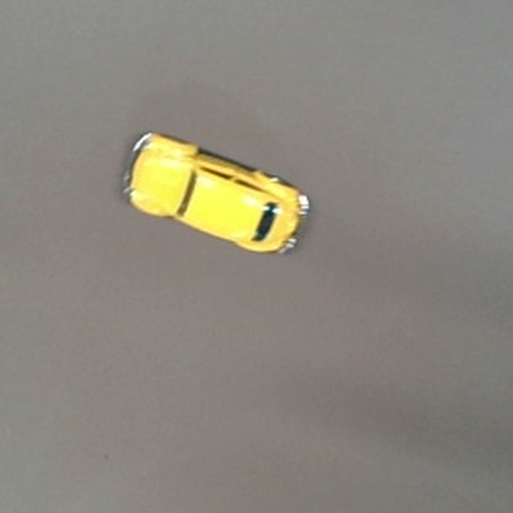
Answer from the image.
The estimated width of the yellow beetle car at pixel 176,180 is 4.6 centimetres.
